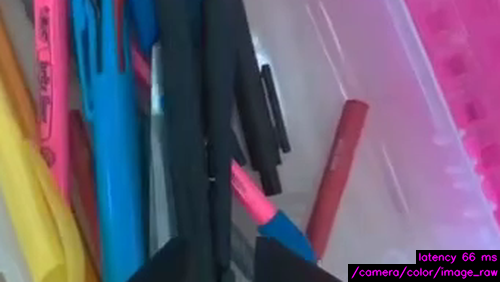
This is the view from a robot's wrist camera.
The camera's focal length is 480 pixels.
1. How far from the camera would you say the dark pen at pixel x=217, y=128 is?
0.142 metres
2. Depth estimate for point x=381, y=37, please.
0.157 metres
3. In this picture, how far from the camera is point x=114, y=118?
0.140 metres
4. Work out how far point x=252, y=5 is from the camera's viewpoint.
0.168 metres
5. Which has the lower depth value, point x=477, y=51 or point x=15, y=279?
point x=15, y=279
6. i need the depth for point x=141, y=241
0.140 metres
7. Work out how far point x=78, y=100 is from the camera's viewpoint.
0.150 metres
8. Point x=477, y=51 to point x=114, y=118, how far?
0.129 metres
